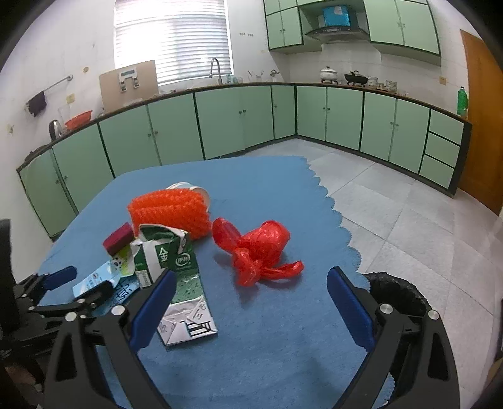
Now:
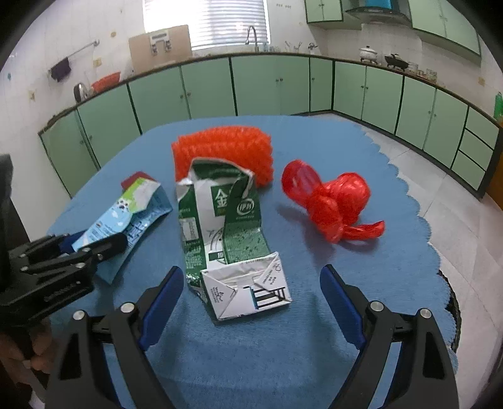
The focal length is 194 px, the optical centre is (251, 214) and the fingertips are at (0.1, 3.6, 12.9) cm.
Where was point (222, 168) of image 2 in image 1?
[161, 231]
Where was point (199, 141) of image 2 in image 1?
[147, 204]
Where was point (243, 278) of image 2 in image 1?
[179, 315]
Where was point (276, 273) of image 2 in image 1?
[202, 311]
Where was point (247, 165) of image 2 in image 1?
[184, 223]
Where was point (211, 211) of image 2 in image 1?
[157, 265]
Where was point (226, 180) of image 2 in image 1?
[165, 240]
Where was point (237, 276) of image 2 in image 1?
[175, 313]
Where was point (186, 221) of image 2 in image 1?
[140, 273]
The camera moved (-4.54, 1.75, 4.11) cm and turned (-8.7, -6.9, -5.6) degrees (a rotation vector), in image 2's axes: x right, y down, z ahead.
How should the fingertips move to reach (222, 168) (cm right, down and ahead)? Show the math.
In image 1: (161, 231)
Lens distortion: too large to triangulate
Estimated depth ≈ 14.9 cm
Right of the camera ≈ -2.3 cm
Down from the camera ≈ -3.7 cm
From the fingertips = (right, down, depth) − fingertips = (-2.3, -3.7, 14.9) − (0.1, 3.6, 12.9) = (-2.4, -7.3, 2.0) cm
Is that point where the fingertips would close? no
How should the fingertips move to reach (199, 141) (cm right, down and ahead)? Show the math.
In image 1: (147, 204)
Lens distortion: too large to triangulate
Estimated depth ≈ 18.3 cm
Right of the camera ≈ -5.4 cm
Down from the camera ≈ -7.5 cm
From the fingertips = (right, down, depth) − fingertips = (-5.4, -7.5, 18.3) − (0.1, 3.6, 12.9) = (-5.5, -11.1, 5.4) cm
Is that point where the fingertips would close? no
